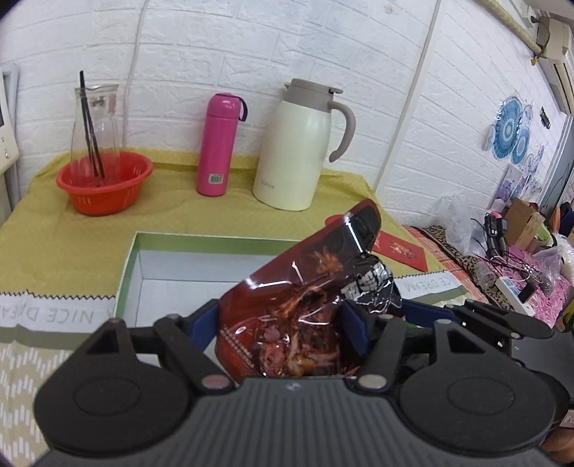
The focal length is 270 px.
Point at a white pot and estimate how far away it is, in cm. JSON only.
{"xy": [301, 144], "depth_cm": 47.6}
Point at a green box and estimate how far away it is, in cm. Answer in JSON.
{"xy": [126, 273], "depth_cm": 20.5}
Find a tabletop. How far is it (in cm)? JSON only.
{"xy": [172, 219], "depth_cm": 40.6}
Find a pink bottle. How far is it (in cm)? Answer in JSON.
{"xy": [219, 144], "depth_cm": 45.6}
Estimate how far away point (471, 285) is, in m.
0.64
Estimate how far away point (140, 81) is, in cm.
38.3
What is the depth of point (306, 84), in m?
0.43
